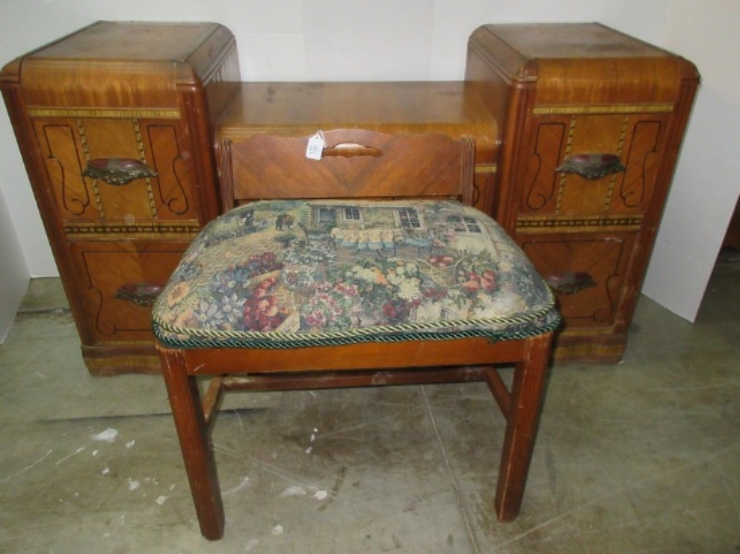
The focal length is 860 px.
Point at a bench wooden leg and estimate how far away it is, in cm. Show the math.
Location: (194, 443)
Endpoints: (171, 350), (217, 538)
Span in pixels = sqrt((217 - 171)^2 + (538 - 350)^2) = 194 px
Actual span ≈ 30.4 cm
Distance = focal length * actual span / span in pixels = 860 * 30.4 / 194 = 134.8 cm
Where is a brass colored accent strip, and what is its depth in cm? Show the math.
Location: (106, 113)
Endpoints: (28, 112), (179, 114)
Span in pixels = sqrt((179 - 28)^2 + (114 - 112)^2) = 151 px
Actual span ≈ 26.4 cm
Distance = focal length * actual span / span in pixels = 860 * 26.4 / 151 = 150.4 cm
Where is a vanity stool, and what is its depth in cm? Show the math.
Location: (351, 291)
Endpoints: (158, 299), (545, 287)
Span in pixels = sqrt((545 - 158)^2 + (299 - 287)^2) = 387 px
Actual span ≈ 59.2 cm
Distance = focal length * actual span / span in pixels = 860 * 59.2 / 387 = 131.6 cm
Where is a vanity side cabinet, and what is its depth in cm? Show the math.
Location: (584, 163)
Endpoints: (568, 23), (606, 362)
Span in pixels = sqrt((606 - 568)^2 + (362 - 23)^2) = 341 px
Actual span ≈ 64.8 cm
Distance = focal length * actual span / span in pixels = 860 * 64.8 / 341 = 163.4 cm
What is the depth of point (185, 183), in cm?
158.9
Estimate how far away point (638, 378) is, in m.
1.832
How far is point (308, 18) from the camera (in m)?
1.836
